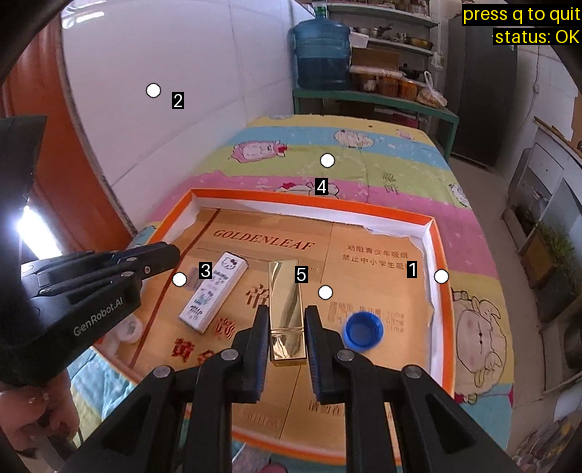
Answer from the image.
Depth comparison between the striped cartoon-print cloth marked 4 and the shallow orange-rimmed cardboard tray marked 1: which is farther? The striped cartoon-print cloth.
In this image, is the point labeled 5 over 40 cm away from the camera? Nope.
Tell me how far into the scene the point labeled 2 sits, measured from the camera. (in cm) 23.8 cm.
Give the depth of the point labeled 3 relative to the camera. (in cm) 20.8 cm.
